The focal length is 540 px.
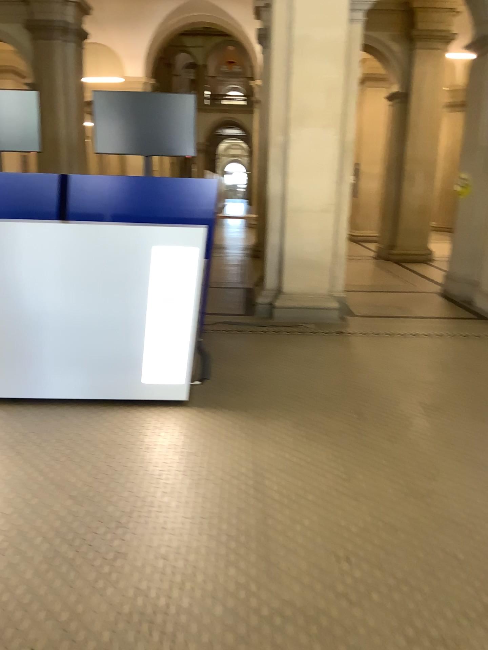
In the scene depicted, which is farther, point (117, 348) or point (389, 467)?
point (117, 348)

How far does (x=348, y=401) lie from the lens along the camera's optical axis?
3.68m

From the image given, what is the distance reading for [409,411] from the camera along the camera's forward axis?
355 cm

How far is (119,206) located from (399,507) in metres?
3.46

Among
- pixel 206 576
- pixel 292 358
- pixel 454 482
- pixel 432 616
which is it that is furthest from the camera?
pixel 292 358

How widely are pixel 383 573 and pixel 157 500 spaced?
1.03m

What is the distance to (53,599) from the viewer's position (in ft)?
6.17

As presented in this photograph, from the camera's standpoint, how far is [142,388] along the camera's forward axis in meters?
3.51

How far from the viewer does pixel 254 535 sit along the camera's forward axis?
7.35 ft

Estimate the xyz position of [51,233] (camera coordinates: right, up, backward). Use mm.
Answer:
(-1158, 534, -3230)

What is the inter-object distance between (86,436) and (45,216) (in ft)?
7.82

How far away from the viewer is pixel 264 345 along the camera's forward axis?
486 centimetres

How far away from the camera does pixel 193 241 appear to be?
3.28m

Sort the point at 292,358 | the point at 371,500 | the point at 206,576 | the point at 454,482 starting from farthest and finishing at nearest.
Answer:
the point at 292,358, the point at 454,482, the point at 371,500, the point at 206,576

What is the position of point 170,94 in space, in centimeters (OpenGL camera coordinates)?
(-68, 209, -493)

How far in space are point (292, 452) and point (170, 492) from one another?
746 mm

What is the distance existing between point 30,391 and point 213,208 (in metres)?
2.27

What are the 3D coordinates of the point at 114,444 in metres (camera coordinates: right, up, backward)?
(-0.72, -0.67, -3.00)

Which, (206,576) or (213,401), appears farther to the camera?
(213,401)

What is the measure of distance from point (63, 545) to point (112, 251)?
1713 mm

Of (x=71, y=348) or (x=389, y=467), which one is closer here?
(x=389, y=467)

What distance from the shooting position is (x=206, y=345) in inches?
190

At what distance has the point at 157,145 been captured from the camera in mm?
4848
